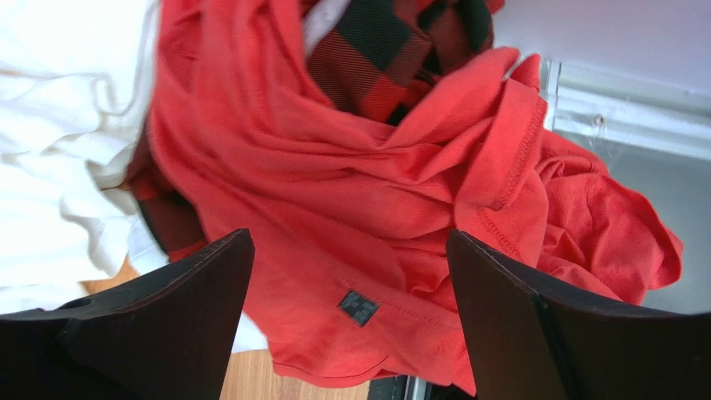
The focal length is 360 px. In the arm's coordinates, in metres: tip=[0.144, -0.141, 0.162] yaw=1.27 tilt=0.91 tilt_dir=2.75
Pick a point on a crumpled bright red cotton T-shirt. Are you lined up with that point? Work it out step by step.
Crumpled bright red cotton T-shirt: pixel (359, 191)
Where the gripper would land if lowered vertically: (341, 233)
Error right in the image ≈ 0.008 m
Error up in the image ≈ 0.021 m
Image right, in the arm's axes = (cos(yaw), sin(yaw)) = (cos(1.27), sin(1.27)) = (0.296, 0.955)
Image up, in the arm's axes = (-sin(yaw), cos(yaw)) = (-0.955, 0.296)
Move = error right · image right + error up · image up = 0.008 · (0.296, 0.955) + 0.021 · (-0.955, 0.296) = (-0.018, 0.014) m
Target = tip + move = (0.144, -0.141) + (-0.018, 0.014) = (0.126, -0.127) m
Distance to move = √((-0.018)² + 0.014²) = 0.023 m
Lined up (within 0.02 m)? 0.023 ≥ 0.02, so no
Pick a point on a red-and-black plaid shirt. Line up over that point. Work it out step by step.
Red-and-black plaid shirt: pixel (392, 50)
Where the gripper would land if lowered vertically: (341, 233)
Error right in the image ≈ 0.019 m
Error up in the image ≈ 0.079 m
Image right, in the arm's axes = (cos(yaw), sin(yaw)) = (cos(1.27), sin(1.27)) = (0.296, 0.955)
Image up, in the arm's axes = (-sin(yaw), cos(yaw)) = (-0.955, 0.296)
Move = error right · image right + error up · image up = 0.019 · (0.296, 0.955) + 0.079 · (-0.955, 0.296) = (-0.070, 0.042) m
Target = tip + move = (0.144, -0.141) + (-0.070, 0.042) = (0.074, -0.099) m
Distance to move = √((-0.070)² + 0.042²) = 0.082 m
Lined up before moving (within 0.02 m)? 0.082 ≥ 0.02, so no
